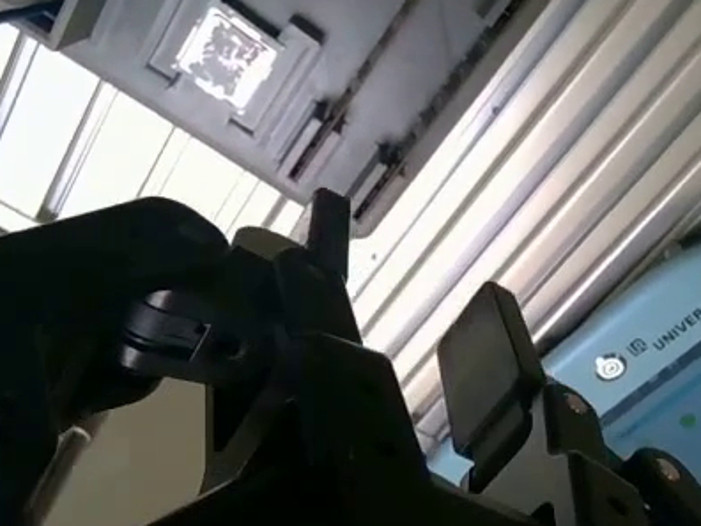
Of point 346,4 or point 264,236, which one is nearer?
point 264,236

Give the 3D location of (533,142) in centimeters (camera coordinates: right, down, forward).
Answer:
(9.0, -5.9, 34.3)

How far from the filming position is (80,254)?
9.4 centimetres

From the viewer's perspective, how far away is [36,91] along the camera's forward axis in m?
0.344

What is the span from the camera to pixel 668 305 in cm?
34.3

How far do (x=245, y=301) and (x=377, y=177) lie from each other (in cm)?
23.3

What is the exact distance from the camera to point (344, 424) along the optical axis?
8.1 centimetres

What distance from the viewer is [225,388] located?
0.105 metres

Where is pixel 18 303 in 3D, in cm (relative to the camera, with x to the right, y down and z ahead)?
(-3.8, 0.5, 8.2)

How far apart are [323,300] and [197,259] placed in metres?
0.021

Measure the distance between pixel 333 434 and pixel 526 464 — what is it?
0.135 ft

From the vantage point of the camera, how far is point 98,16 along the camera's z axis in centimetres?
31.9

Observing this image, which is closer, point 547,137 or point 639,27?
point 639,27

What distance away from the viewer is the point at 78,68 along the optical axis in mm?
338

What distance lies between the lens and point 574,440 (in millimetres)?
107

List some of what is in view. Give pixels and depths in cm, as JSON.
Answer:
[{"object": "ram stick", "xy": [386, 30], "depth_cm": 31.5}]

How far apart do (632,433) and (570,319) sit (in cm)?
7.4

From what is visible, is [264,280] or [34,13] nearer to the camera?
[264,280]
